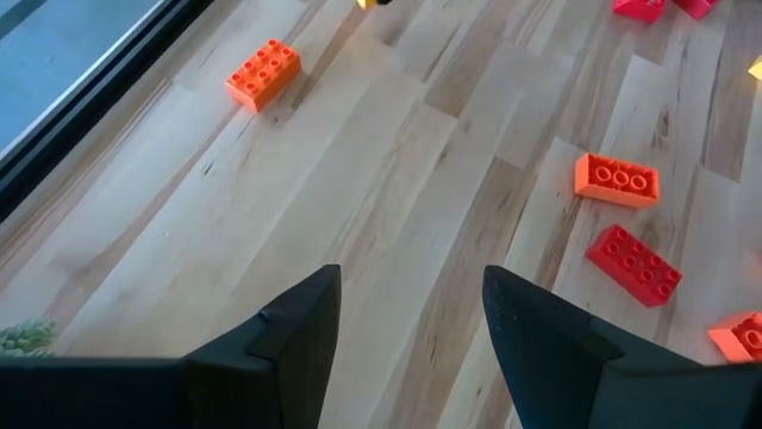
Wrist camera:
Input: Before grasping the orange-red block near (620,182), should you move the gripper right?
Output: Yes.
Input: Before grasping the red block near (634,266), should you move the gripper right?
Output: Yes.
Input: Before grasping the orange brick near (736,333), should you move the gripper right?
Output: Yes.
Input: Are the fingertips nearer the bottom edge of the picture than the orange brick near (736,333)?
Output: No.
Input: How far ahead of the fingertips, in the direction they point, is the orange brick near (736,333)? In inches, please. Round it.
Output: 6 in.
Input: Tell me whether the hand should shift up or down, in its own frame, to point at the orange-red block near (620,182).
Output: Down.
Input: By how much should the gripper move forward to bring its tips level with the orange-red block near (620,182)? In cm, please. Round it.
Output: 22 cm.
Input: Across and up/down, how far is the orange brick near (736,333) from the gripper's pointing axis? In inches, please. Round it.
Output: Right: 10 in / down: 5 in.
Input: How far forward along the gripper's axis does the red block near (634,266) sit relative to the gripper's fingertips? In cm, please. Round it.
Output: 18 cm.
